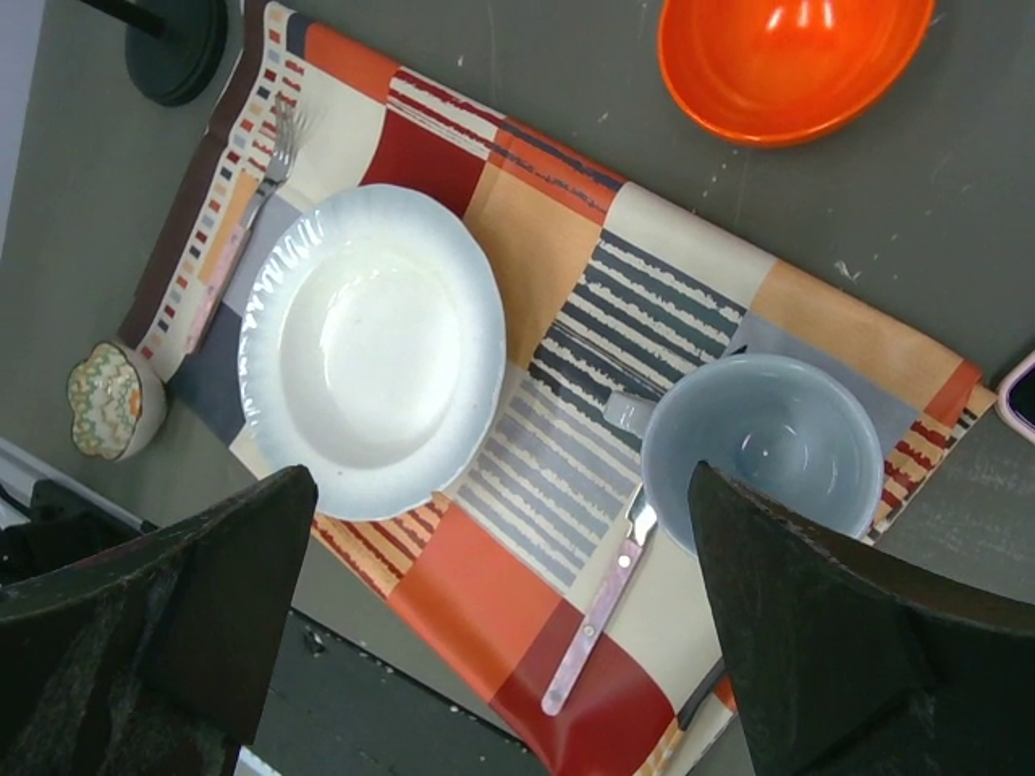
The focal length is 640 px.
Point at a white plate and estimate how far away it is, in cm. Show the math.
Pixel: (372, 356)
Edges: (331, 514), (412, 191)
Size in pixels = sqrt((412 - 331)^2 + (514 - 191)^2) = 333 px
Real size ≈ 20.5 cm
Depth = focal length * real size / size in pixels = 640 * 20.5 / 333 = 39.4 cm
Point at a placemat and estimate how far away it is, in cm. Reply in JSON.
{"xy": [626, 291], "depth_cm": 35.6}
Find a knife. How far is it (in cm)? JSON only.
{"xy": [599, 610], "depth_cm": 35.7}
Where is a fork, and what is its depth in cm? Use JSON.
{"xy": [285, 144], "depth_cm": 47.7}
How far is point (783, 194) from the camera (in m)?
0.326
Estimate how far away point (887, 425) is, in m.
0.296
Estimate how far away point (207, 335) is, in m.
0.511
